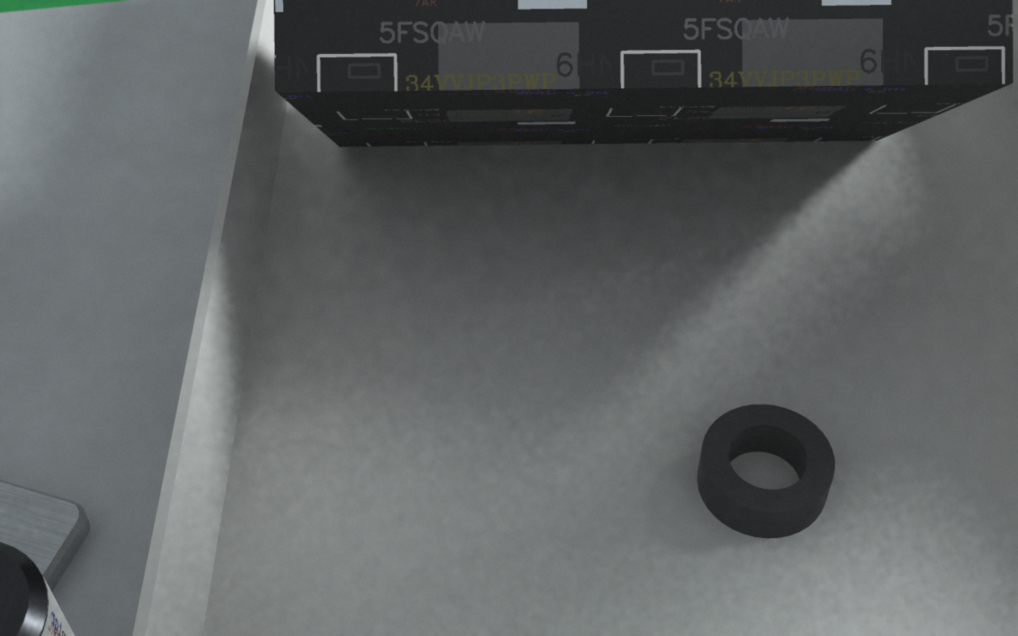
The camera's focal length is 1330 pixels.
* **nearer of the spot at (270,110) and the box @ (634,68):** box @ (634,68)
* **the spot at (767,526) distance to camera (mm):** 530
* **the spot at (672,537) vs the spot at (629,159) closest:** spot at (672,537)
